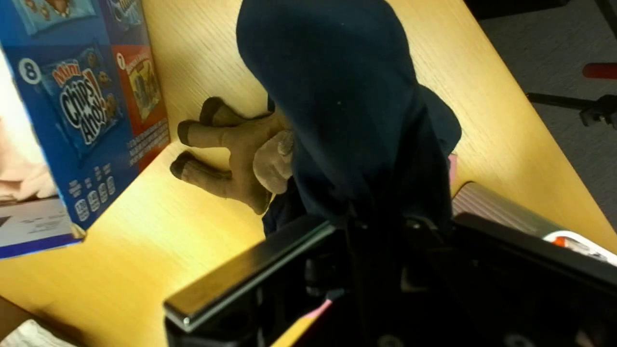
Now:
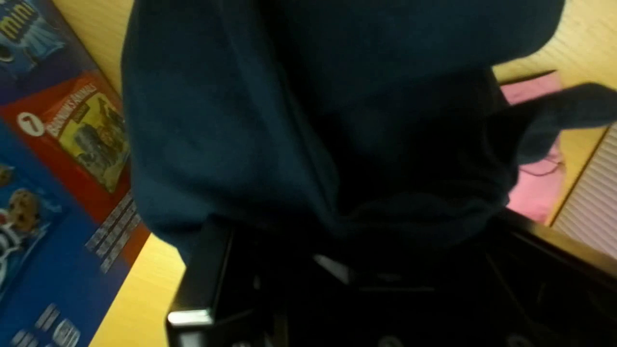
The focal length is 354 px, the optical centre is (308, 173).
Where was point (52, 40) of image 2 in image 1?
[137, 18]
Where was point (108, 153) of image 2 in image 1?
[146, 99]
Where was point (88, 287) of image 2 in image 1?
[123, 168]
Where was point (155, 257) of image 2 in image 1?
[126, 195]
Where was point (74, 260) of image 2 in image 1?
[121, 148]
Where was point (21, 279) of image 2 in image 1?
[103, 140]
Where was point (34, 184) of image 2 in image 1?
[116, 95]
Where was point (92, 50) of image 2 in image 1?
[152, 32]
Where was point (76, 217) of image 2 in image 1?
[127, 125]
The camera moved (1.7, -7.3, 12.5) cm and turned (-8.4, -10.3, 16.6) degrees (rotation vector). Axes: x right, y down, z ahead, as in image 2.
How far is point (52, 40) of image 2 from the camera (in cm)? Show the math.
In image 1: (137, 18)
Lens distortion: small
With the camera's turn undone = (137, 18) rotated by (8.4, 10.3, -16.6) degrees = (158, 15)
Parallax in x = 158 − 52 = 106 px
Pixels from centre = 158 − 308 = -150 px
Depth = (focal length × move right − pixels from centre × move ahead) / parallax = (354 × 1.7 − (-150) × 12.5) / 106 = (601.8 − (-1875)) / 106 = 2476.8 / 106 = 23.4 cm
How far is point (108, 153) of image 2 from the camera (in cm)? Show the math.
In image 1: (146, 99)
Lens distortion: small
With the camera's turn undone = (146, 99) rotated by (8.4, 10.3, -16.6) degrees = (193, 90)
Parallax in x = 193 − 108 = 85 px
Pixels from centre = 193 − 308 = -115 px
Depth = (focal length × move right − pixels from centre × move ahead) / parallax = (354 × 1.7 − (-115) × 12.5) / 85 = (601.8 − (-1437.5)) / 85 = 2039.3 / 85 = 24.0 cm
